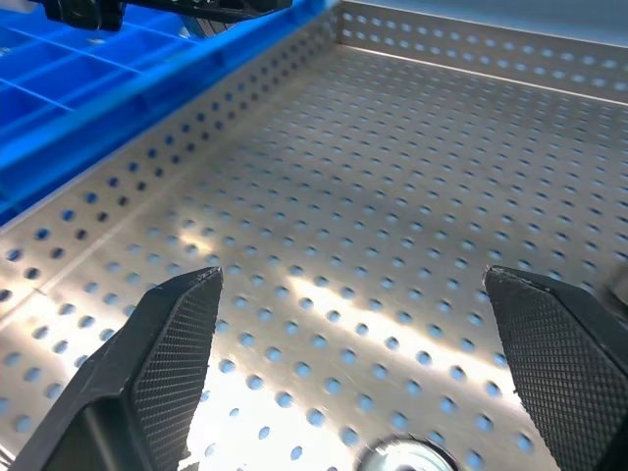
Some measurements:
Looking at the spot at x=260, y=224 and the spot at x=332, y=33, what sits nearer the lens is the spot at x=260, y=224.
From the camera's viewpoint, the farther of the spot at x=537, y=117 and the spot at x=170, y=327 is the spot at x=537, y=117.
The estimated depth of the spot at x=217, y=130 from the camera is 0.303 m.
Between the spot at x=541, y=301 and the spot at x=340, y=53, the one more in the foreground is the spot at x=541, y=301.
